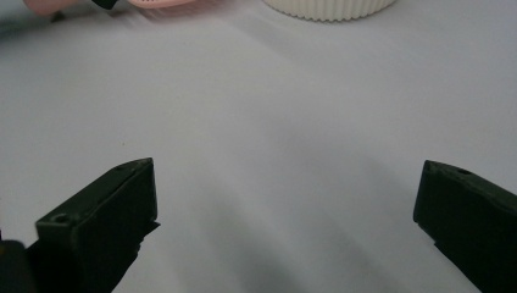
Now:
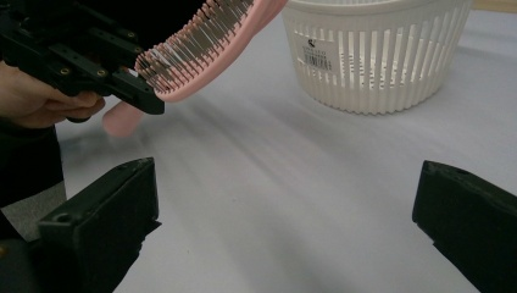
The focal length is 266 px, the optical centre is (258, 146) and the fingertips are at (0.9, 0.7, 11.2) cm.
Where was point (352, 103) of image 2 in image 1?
[311, 7]
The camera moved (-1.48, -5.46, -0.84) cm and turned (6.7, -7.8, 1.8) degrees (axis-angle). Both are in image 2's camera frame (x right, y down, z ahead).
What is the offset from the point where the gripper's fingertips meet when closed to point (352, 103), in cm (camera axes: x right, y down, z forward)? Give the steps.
Match in image 1: (311, 7)
Lens distortion: small
With the camera's turn undone = (311, 7) rotated by (-6.7, 7.8, -1.8) degrees = (342, 38)
Parallax in y = 38 − 103 = -65 px
Pixels from centre = 38 − 146 = -108 px
Depth = (focal length × move down − pixels from centre × move ahead) / parallax = (266 × (-5.46) − (-108) × (-0.84)) / (-65) = (-1452.36 − 90.72) / (-65) = -1543.08 / (-65) = 23.7 cm
Right of the camera = (x − centre x) × depth / focal length = (352 − 258) × 23.7 / 266 = 8.4 cm
Down from the camera = (y − centre y) × depth / focal length = (103 − 146) × 23.7 / 266 = -3.8 cm
Offset = (right, down, depth) − fingertips = (8.4, -3.8, 23.7) − (0.9, 0.7, 11.2) = (7.5, -4.5, 12.5) cm
Between the fingers? no
